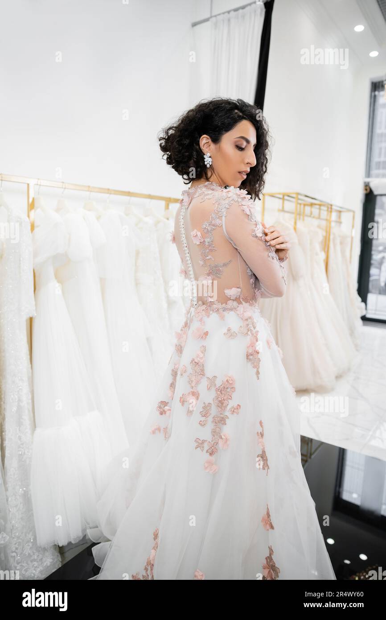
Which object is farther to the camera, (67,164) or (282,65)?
(282,65)

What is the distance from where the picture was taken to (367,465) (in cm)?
265

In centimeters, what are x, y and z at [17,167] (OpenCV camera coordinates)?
(-102, -83, 233)

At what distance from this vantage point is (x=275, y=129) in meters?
4.04

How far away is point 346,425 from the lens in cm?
329

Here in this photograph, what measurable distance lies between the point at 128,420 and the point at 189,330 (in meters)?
1.08

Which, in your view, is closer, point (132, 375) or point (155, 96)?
point (132, 375)

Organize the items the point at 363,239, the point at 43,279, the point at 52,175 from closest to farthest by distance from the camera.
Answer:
the point at 43,279, the point at 52,175, the point at 363,239

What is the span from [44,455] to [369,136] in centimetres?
649

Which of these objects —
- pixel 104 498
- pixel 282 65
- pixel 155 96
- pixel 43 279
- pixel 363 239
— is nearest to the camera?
pixel 104 498

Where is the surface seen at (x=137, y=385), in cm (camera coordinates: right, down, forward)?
(-34, 46, 243)

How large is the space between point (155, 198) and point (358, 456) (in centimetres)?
234

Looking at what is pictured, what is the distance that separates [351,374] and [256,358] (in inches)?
144

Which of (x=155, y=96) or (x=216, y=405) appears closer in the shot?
(x=216, y=405)

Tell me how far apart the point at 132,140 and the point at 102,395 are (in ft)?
6.52

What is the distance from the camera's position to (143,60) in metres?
3.11

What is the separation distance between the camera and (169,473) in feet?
4.56

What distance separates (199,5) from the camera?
350 cm

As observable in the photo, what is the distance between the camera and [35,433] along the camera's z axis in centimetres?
190

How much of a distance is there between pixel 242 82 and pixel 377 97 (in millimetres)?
3845

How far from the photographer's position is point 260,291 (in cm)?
149

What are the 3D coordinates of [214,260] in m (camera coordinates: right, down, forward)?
(0.08, -0.17, 1.40)

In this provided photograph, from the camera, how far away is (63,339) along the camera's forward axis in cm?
208
